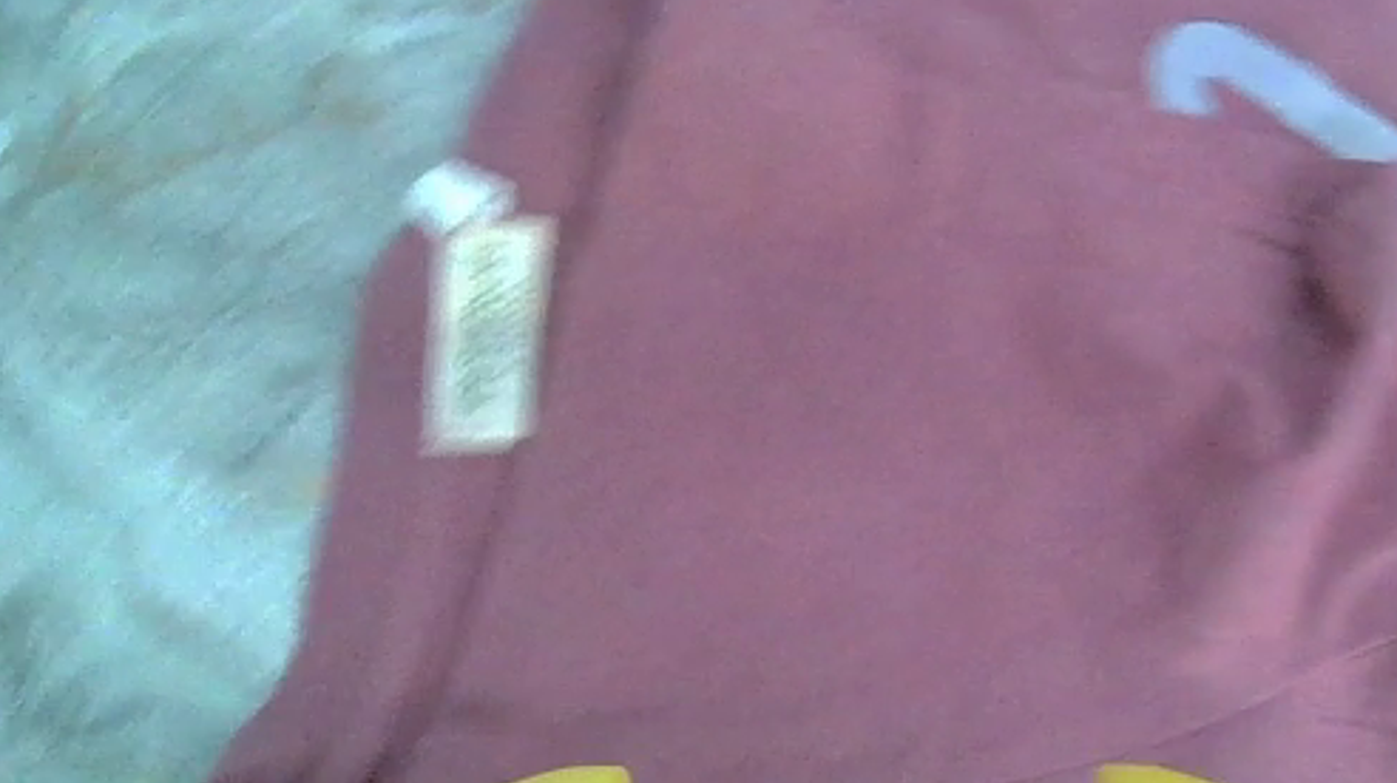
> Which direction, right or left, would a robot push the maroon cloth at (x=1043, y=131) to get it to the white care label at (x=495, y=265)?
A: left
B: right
A
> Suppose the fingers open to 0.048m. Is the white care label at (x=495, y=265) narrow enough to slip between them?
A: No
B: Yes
B
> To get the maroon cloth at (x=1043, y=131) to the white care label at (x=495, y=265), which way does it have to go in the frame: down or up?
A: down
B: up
A
